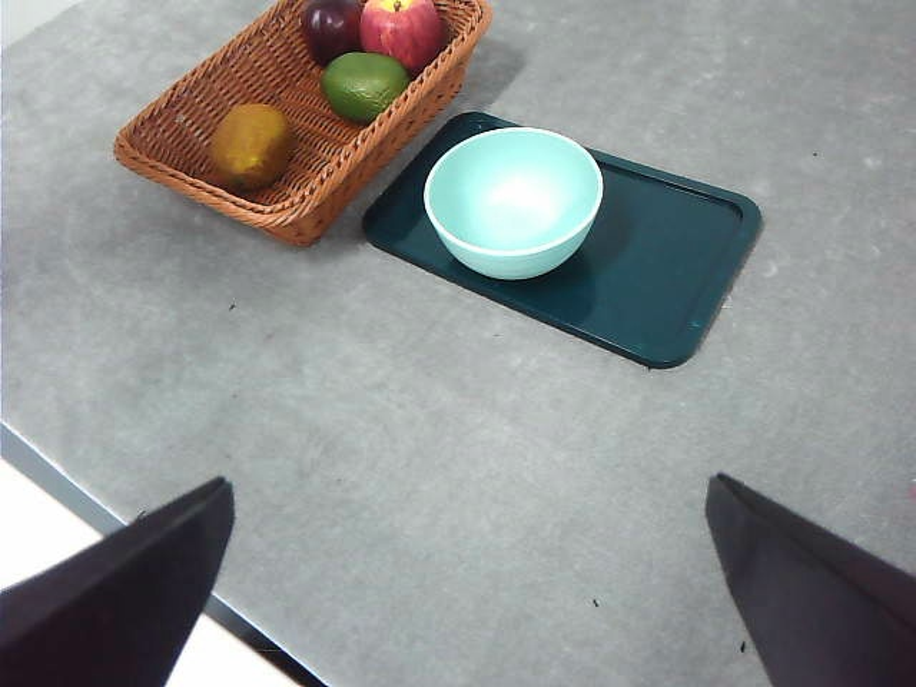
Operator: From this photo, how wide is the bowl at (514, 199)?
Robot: 120 mm
